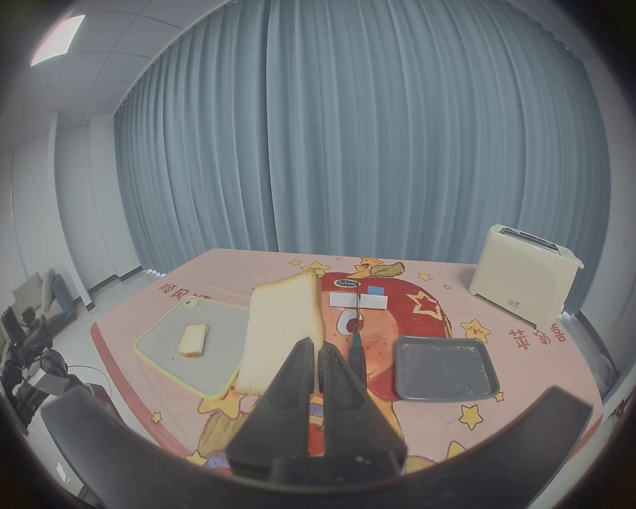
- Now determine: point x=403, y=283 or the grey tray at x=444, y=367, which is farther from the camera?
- point x=403, y=283
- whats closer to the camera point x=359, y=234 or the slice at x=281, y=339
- the slice at x=281, y=339
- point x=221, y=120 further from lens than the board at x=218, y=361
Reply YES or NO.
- YES
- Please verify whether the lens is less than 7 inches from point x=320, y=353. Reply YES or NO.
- YES
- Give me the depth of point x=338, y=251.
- about 43.9 inches
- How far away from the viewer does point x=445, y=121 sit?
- about 24.6 inches
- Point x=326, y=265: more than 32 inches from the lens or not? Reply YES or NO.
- NO
